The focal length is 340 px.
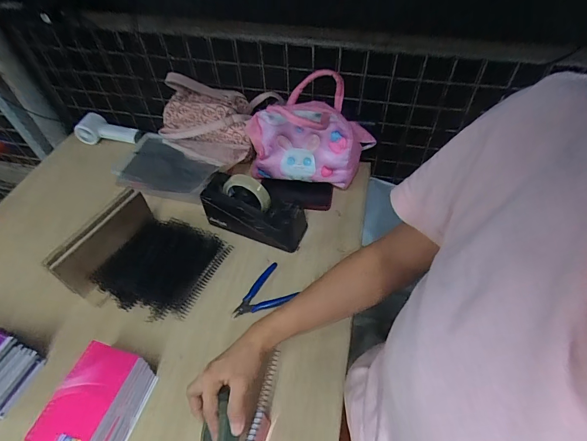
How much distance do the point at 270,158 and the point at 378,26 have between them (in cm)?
39.6

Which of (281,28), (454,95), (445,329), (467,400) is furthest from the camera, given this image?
(454,95)

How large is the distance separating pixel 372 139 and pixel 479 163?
0.58 m

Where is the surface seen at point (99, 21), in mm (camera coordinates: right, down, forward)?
(-432, -442, 765)

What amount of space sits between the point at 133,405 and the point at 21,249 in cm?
56.1

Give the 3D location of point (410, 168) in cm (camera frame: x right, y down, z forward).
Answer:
(32.5, -14.3, 95.2)

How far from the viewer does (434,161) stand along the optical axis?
10.77 inches

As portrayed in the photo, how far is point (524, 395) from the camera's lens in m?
0.18

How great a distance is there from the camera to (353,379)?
1.555ft

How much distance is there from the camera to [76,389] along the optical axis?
45.7 cm

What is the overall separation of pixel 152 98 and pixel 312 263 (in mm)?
623

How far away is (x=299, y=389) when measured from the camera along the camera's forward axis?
1.747 feet

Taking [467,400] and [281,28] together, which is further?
[281,28]

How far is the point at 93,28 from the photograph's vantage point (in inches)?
30.70

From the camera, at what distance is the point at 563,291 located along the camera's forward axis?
0.18m

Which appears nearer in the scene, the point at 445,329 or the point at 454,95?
the point at 445,329

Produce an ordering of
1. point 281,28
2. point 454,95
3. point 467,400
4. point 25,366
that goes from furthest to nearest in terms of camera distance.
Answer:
point 454,95, point 281,28, point 25,366, point 467,400

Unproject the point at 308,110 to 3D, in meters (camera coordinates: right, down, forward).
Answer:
(0.031, -0.230, 0.718)

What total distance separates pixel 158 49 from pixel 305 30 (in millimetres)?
349

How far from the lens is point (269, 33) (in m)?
0.72

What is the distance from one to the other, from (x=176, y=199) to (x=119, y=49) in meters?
0.38

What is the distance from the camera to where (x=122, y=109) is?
960 millimetres

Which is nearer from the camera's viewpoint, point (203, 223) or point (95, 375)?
point (95, 375)
